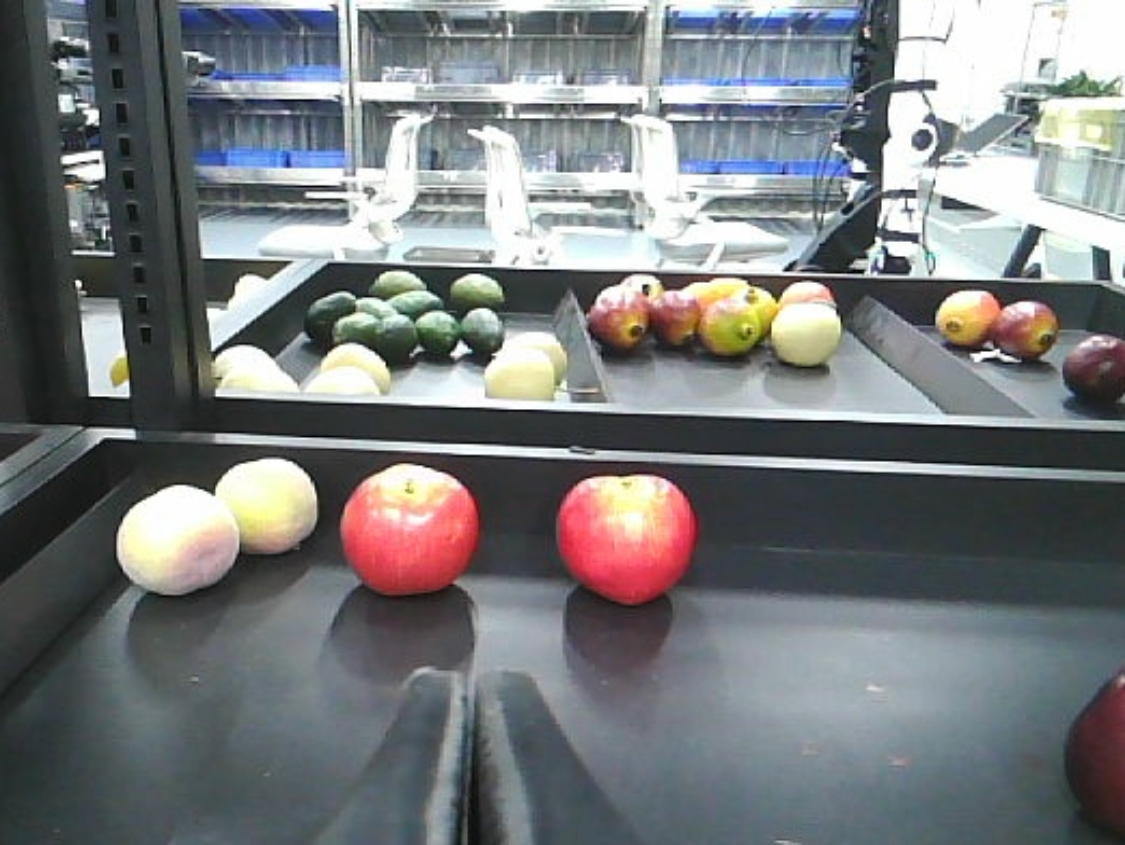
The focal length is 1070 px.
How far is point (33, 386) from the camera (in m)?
0.917
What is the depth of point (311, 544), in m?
0.849
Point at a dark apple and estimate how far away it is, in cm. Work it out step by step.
Pixel: (1119, 749)
Opposite edges: (1114, 677), (1114, 835)
Apparent size = 835 − 677 = 158 px
Real size ≈ 7.5 cm
Depth = focal length × real size ÷ apparent size = 1070 × 7.5 ÷ 158 = 50.8 cm
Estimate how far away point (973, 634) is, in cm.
72.2
